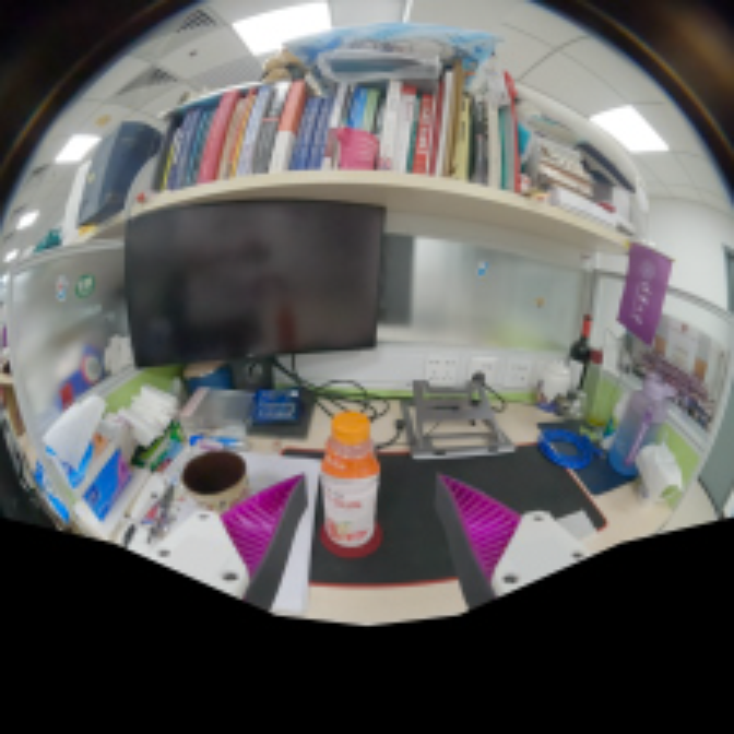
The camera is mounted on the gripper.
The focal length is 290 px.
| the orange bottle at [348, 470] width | 5.9 centimeters |
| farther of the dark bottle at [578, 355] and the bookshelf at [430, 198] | the dark bottle |
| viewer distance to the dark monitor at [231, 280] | 49.8 centimeters |
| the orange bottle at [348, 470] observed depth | 27.6 centimeters |
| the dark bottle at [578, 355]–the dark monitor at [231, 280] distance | 89.3 centimeters |
